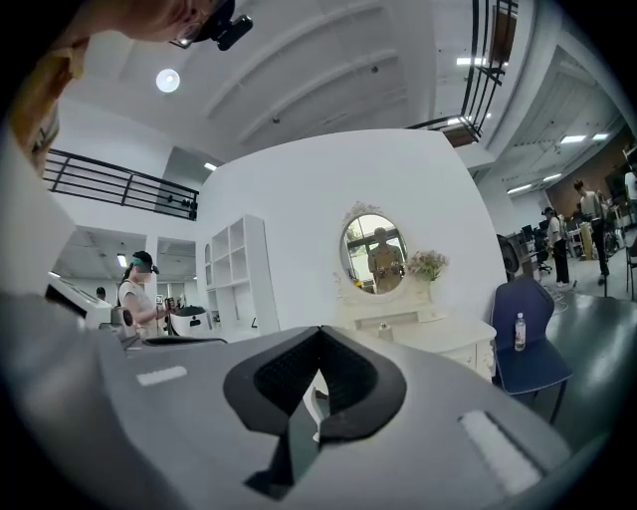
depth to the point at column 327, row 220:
1166 millimetres
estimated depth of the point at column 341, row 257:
1100 millimetres
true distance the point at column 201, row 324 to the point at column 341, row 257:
2285 millimetres
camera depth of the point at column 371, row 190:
1017 millimetres
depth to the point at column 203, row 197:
2690 millimetres
